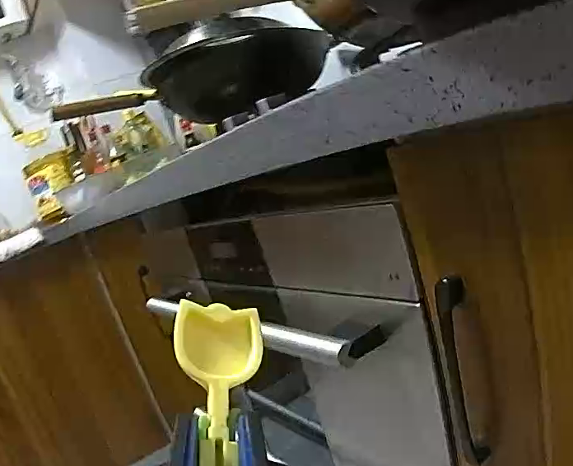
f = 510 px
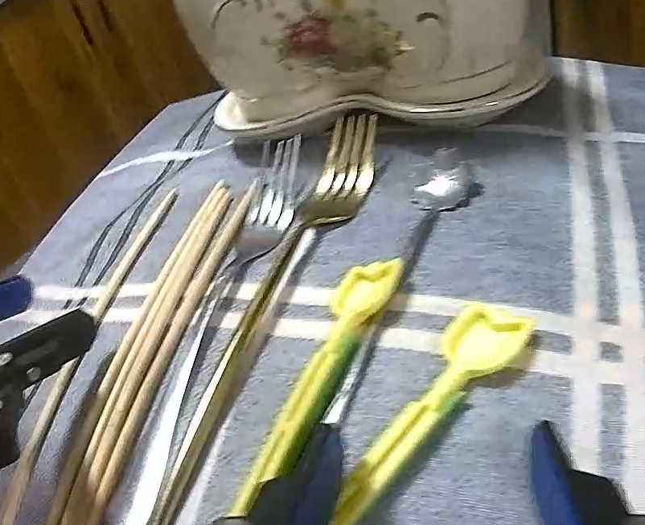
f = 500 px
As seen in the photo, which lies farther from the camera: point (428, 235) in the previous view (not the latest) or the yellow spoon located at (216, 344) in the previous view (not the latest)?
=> Point (428, 235) in the previous view (not the latest)
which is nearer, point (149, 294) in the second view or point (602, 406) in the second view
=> Point (602, 406) in the second view
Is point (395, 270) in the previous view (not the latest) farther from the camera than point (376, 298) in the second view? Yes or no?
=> Yes
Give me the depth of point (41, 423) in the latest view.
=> 18.5 cm
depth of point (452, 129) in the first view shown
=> 28.8 cm
